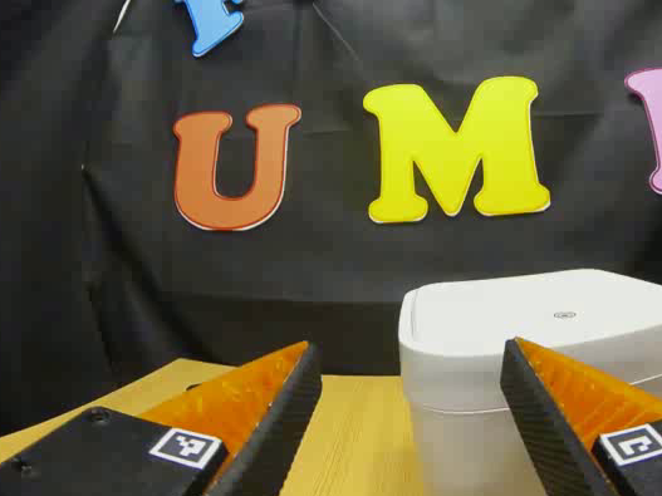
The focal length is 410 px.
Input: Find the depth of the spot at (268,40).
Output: About 75.7 cm from the camera.
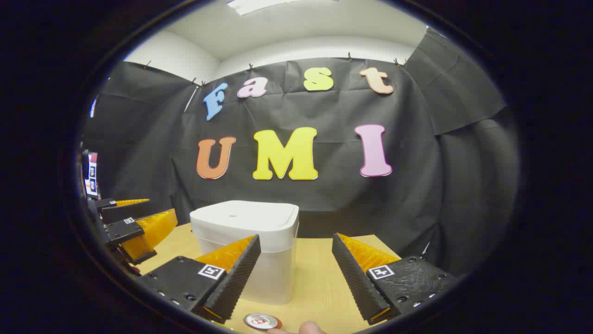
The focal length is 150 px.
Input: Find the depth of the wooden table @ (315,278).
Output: About 36.7 cm from the camera.
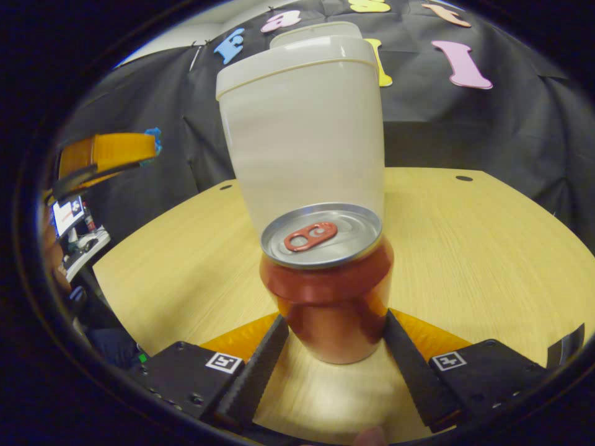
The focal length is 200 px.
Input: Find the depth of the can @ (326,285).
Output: About 7.5 cm from the camera.
